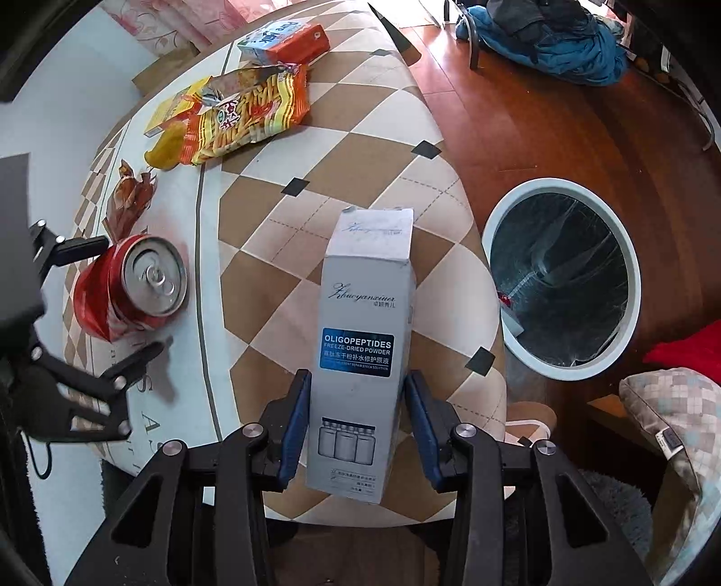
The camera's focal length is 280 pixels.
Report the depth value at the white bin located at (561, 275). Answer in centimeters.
41.2 cm.
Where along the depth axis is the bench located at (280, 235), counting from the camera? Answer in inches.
6.1 in.
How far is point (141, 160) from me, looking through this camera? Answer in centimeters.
22.2 cm.
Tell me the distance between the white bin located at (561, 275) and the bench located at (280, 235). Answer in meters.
0.493 m.
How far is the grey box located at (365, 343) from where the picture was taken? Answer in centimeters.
10.1 cm.
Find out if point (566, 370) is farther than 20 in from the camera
No.
